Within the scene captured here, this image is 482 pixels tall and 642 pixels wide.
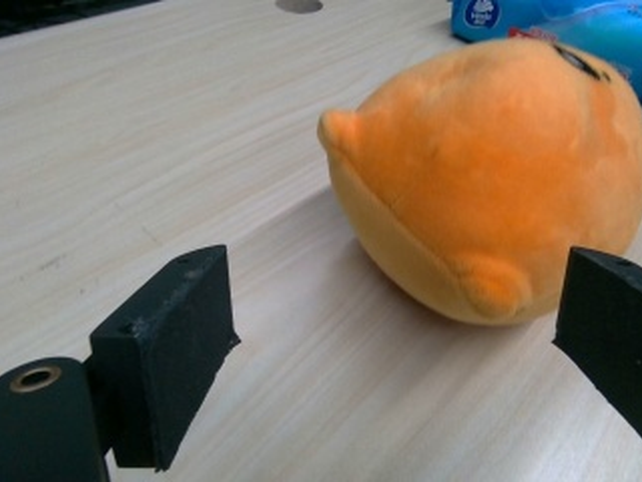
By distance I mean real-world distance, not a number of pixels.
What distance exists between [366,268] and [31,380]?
0.17 meters

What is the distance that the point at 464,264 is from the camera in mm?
146

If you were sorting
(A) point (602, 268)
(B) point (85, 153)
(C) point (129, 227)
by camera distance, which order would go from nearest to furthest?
(A) point (602, 268), (C) point (129, 227), (B) point (85, 153)

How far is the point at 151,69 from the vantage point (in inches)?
13.97

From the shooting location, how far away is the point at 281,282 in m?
0.22

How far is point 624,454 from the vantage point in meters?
0.17

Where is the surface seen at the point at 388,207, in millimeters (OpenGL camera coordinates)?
(25, 12, -159)

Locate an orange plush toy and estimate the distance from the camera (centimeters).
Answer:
(492, 171), 14.2 centimeters

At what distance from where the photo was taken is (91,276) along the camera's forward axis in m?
0.22

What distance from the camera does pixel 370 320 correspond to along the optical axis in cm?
20.6

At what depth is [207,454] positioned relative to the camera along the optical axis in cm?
16.7

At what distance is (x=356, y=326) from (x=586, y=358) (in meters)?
0.12

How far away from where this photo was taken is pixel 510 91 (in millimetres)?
143

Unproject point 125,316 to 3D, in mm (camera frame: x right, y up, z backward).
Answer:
(-31, -12, -72)

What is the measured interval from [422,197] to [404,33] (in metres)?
0.33

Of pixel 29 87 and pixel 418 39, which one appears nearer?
pixel 29 87

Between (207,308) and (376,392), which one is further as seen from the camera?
(376,392)

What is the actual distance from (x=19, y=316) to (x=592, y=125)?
251mm
